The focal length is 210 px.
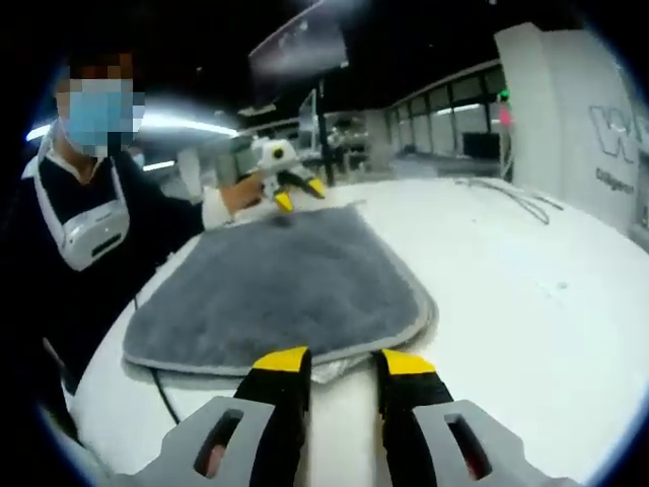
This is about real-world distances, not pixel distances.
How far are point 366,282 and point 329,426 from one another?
0.127 meters

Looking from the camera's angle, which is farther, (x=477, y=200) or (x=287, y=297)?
(x=477, y=200)

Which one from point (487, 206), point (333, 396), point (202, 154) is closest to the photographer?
point (333, 396)

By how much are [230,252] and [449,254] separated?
313mm

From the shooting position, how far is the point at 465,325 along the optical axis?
141 millimetres

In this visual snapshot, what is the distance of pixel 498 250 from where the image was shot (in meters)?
0.232

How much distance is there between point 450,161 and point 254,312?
2297mm

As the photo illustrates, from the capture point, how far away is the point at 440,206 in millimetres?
424

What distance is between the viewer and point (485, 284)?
17.9 cm

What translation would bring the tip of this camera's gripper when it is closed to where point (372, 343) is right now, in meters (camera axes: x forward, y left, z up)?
(0.007, -0.012, -0.006)

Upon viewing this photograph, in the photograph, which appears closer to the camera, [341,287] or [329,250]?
[341,287]

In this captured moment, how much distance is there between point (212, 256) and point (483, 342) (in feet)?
1.199

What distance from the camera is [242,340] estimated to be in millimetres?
151

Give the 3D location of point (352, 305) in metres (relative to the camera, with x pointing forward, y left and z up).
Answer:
(0.170, -0.012, -0.043)

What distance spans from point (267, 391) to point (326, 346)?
0.243 feet

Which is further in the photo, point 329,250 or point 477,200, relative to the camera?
point 477,200

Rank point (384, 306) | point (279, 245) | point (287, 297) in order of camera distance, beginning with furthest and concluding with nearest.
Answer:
point (279, 245), point (287, 297), point (384, 306)

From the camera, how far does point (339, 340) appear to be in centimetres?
14.1

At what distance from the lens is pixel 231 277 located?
237mm

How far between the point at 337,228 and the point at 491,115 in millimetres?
3813

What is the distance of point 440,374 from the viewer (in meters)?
0.109

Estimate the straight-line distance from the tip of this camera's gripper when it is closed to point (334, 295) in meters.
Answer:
0.060

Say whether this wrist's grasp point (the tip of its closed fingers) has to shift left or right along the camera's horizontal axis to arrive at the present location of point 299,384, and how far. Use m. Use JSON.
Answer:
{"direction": "left", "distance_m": 0.027}

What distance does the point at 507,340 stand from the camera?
0.377ft

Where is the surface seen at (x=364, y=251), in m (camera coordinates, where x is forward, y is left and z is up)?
(0.244, -0.031, 0.001)

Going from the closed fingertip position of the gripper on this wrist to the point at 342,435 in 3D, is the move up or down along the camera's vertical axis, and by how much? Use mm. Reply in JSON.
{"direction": "down", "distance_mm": 44}

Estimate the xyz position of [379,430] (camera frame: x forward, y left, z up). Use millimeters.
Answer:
(84, -23, -96)
